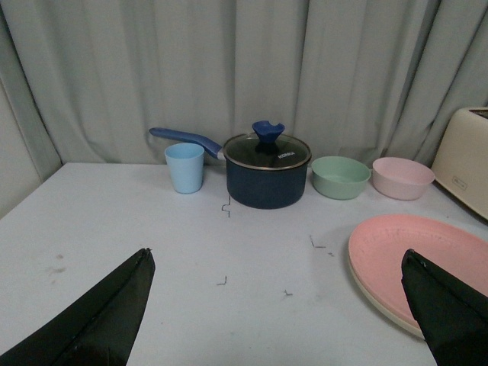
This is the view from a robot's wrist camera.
What is the distance between the camera and the pink plate at (389, 248), in mm? Tell me briefly.
=> Approximately 467 millimetres.
Give me the side offset to the pink plate at (389, 248), measured from the fingertips. (in mm) Tell me briefly.
=> Estimate: 216 millimetres to the right.
